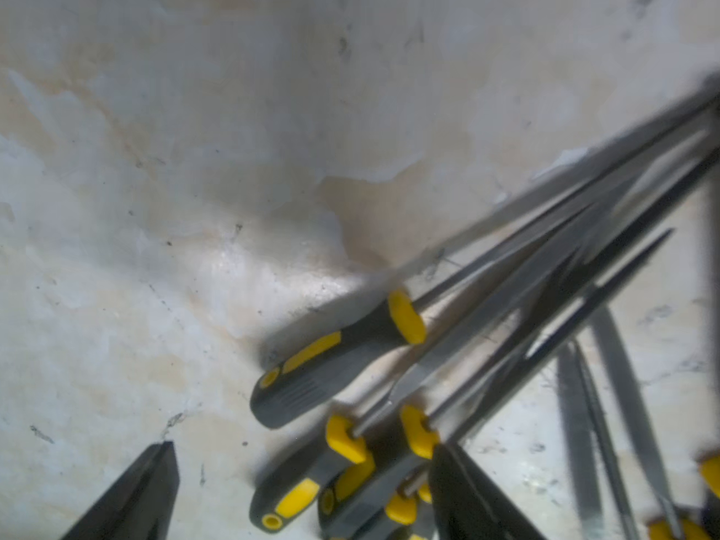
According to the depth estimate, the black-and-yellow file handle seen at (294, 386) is 11.6 centimeters from the camera.
